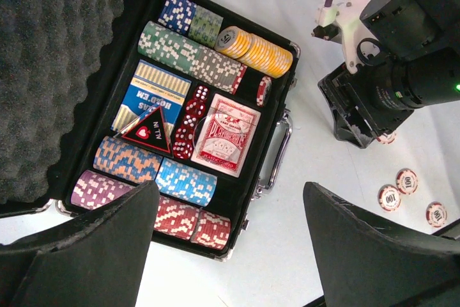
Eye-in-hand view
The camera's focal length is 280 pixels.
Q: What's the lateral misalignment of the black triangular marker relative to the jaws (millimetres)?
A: 96 millimeters to the left
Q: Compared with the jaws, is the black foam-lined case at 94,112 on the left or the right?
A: Left
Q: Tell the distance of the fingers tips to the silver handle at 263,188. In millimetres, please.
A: 232 millimeters
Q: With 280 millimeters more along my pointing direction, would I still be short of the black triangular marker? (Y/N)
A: N
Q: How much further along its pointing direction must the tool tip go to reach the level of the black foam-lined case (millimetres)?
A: 145 millimeters
